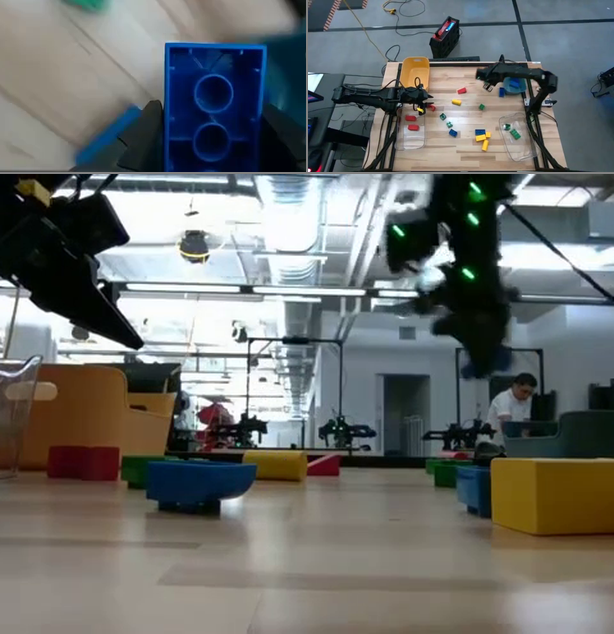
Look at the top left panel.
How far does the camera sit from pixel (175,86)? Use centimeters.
9 centimeters
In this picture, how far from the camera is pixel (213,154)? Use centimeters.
9 centimeters
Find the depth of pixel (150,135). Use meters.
0.08 meters
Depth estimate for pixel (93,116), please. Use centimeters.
24 centimeters
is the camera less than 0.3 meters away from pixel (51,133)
yep
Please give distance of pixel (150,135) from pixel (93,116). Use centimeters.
17 centimeters
